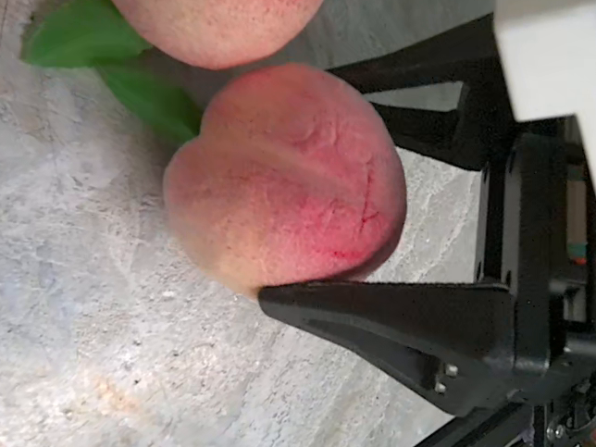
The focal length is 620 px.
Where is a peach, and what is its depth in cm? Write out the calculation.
Pixel: (288, 191)
Edges: (165, 197), (398, 157)
Apparent span = √((398 − 165)² + (197 − 157)²) = 236 px
Physical span ≈ 7.5 cm
Depth = focal length × physical span / apparent span = 620 × 7.5 / 236 = 19.7 cm
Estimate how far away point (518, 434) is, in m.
0.445
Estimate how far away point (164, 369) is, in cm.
23.9
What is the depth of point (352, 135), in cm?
19.4
